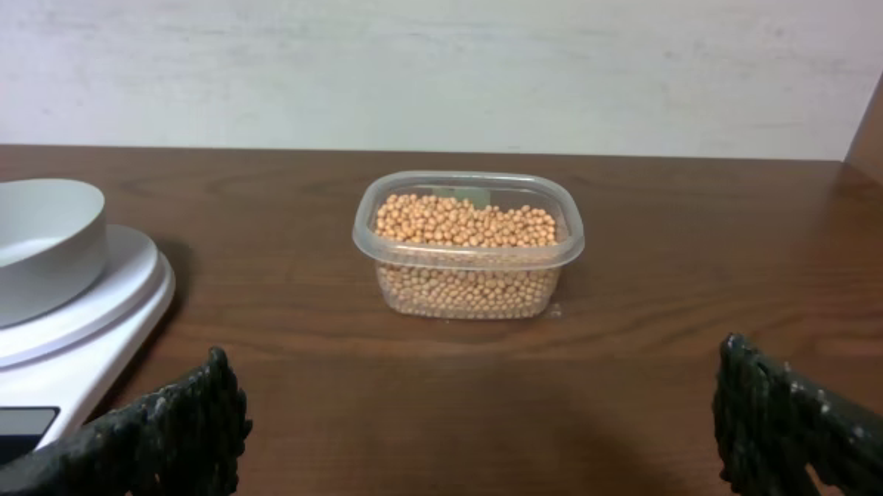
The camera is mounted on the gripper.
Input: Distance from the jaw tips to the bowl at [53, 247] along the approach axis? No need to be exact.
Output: about 17 centimeters
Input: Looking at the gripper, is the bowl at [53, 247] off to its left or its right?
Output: left
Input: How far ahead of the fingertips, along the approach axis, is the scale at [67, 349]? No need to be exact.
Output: about 16 centimeters
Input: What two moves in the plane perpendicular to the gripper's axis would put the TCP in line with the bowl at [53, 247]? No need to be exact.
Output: 24 centimeters left, 5 centimeters down
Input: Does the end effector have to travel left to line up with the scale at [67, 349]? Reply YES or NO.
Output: YES
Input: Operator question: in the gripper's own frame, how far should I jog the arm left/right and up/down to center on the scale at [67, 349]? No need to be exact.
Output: 24 centimeters left, 11 centimeters down
